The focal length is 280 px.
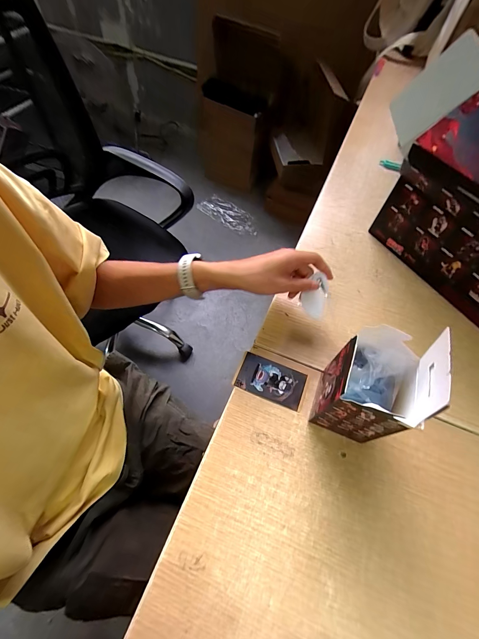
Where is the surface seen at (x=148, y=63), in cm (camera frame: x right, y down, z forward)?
(-45.2, -126.8, 145.2)

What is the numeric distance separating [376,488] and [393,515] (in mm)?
32

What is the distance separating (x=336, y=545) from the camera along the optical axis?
31.2cm

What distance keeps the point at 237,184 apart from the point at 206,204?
8.96 inches

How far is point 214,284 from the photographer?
15.85 inches

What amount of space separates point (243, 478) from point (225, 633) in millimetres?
141

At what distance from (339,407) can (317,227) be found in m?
0.385

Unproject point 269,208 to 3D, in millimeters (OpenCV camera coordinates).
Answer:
(170, -617, 1607)

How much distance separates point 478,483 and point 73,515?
0.554m

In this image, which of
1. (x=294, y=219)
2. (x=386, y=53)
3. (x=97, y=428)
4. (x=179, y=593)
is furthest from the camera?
(x=294, y=219)

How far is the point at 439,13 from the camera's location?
0.735 meters

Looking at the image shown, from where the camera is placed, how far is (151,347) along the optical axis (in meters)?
1.209

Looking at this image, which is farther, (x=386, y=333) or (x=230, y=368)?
(x=230, y=368)

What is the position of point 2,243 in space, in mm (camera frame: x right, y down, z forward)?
(-221, -70, 264)

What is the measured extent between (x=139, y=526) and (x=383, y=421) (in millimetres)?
421

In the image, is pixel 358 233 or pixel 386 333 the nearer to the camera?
pixel 386 333

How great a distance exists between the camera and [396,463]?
0.359m

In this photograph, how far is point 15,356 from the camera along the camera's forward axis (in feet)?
0.916

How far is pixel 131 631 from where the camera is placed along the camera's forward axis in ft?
0.874

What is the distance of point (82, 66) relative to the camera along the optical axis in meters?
1.268

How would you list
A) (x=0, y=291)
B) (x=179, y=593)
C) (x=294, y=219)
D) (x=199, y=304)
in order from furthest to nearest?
(x=294, y=219)
(x=199, y=304)
(x=179, y=593)
(x=0, y=291)

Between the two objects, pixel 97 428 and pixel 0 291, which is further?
pixel 97 428

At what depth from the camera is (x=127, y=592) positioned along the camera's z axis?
15.52 inches
